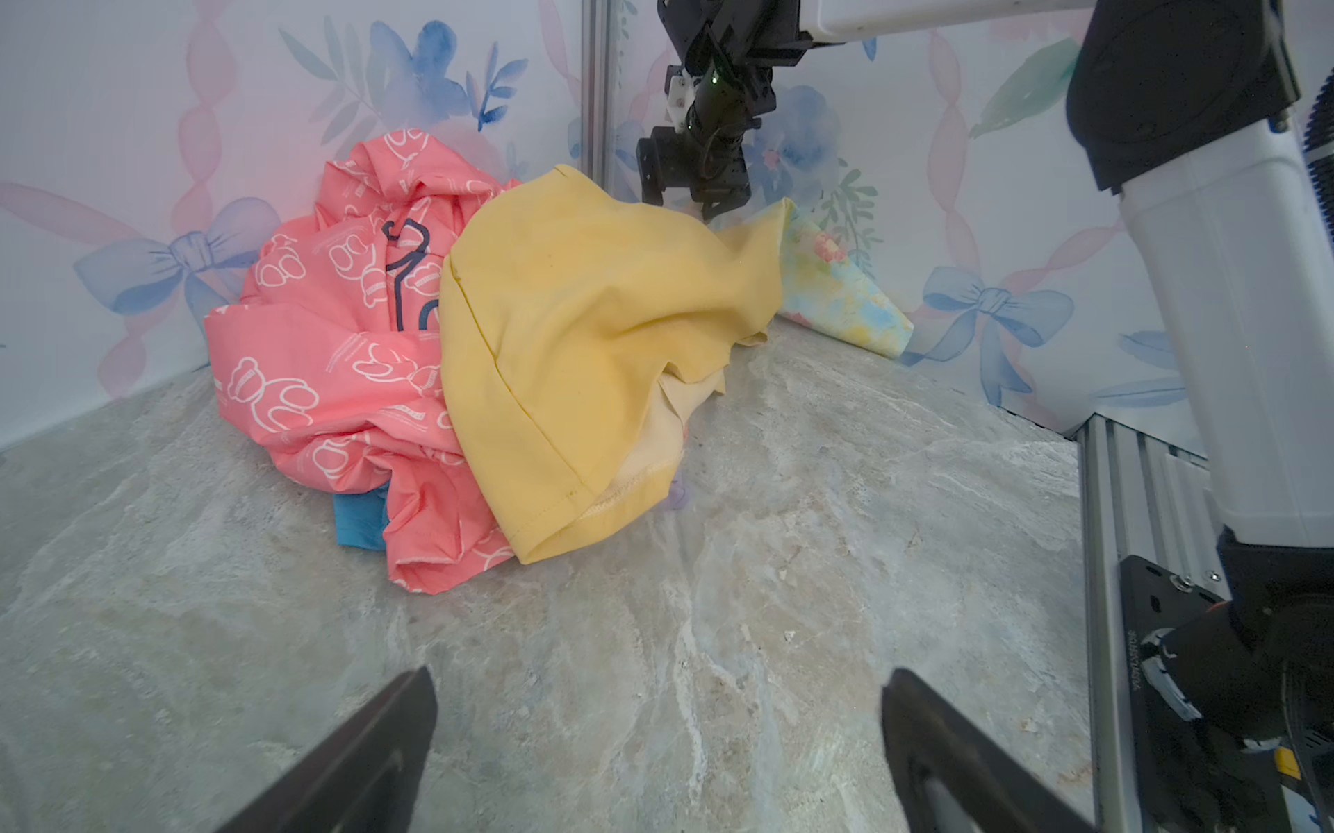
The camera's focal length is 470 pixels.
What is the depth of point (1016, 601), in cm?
35.4
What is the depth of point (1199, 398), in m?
0.278
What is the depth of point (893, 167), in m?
0.526
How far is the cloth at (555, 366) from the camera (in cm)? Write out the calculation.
Real size ≈ 20.8 cm
Opposite edges: (442, 348), (712, 391)
Apparent size = √((712 - 442)² + (391 - 348)²) = 273 px
Distance = focal length · real size / apparent size = 470 · 20.8 / 273 = 35.8 cm
